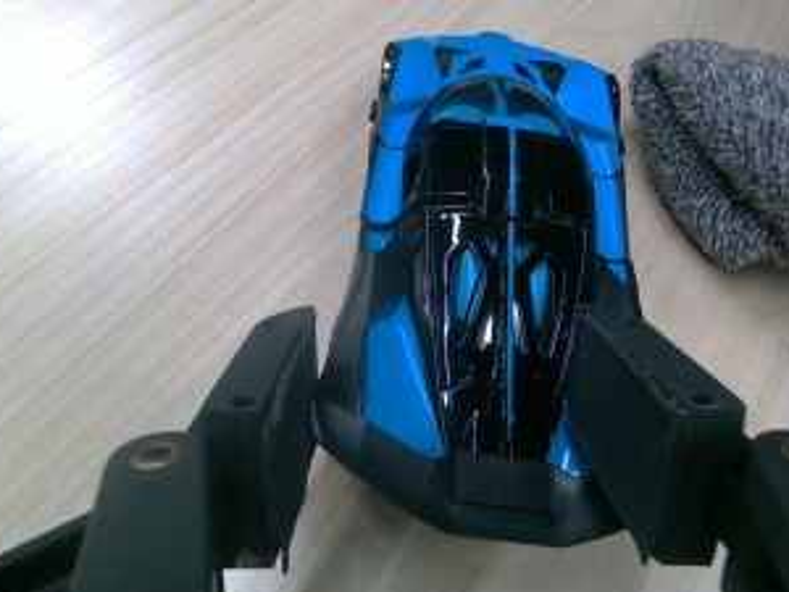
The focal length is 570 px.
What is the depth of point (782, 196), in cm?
13.7
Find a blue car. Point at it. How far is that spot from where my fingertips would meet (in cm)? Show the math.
Where the fingertips would meet: at (440, 354), depth ≈ 11.4 cm
Blue car: at (495, 238), depth ≈ 10.0 cm
Forward = object depth - fingertip depth = 10.0 - 11.4 = -1.4 cm
Right of the fingertips ≈ 0.9 cm
Down from the fingertips ≈ -2.1 cm
Total distance = √(forward² + right² + down²) = √((-1.4)² + 0.9² + (-2.1)²) = 2.7 cm
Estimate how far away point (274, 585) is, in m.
0.116
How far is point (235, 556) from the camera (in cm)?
7.6
